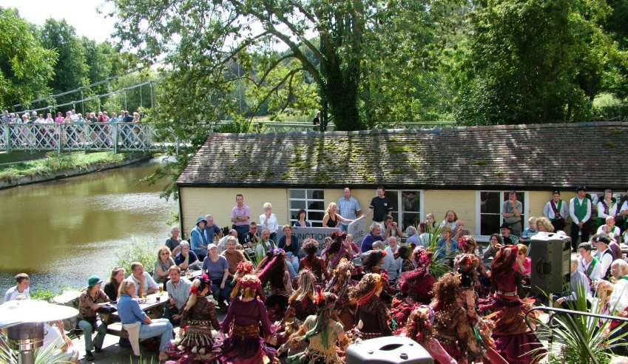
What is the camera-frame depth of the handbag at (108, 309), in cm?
934.4
